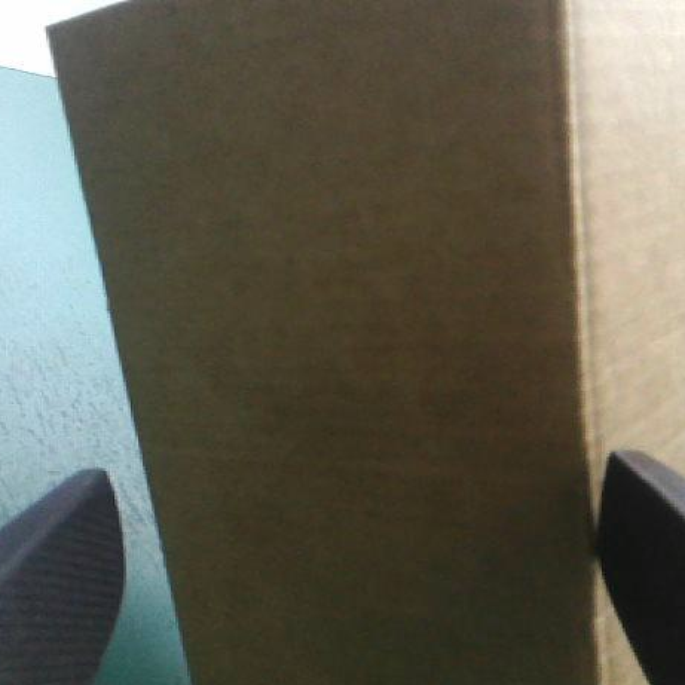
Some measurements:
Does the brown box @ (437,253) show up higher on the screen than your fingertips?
Yes.

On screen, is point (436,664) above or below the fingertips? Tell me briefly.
Point (436,664) appears below the fingertips in the shot.

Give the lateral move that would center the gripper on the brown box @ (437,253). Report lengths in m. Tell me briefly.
0.013 m right to line up with the brown box.

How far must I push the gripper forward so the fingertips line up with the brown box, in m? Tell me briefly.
About 0.014 m along the axis.

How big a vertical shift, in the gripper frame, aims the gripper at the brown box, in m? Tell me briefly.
You need 0.040 m up.

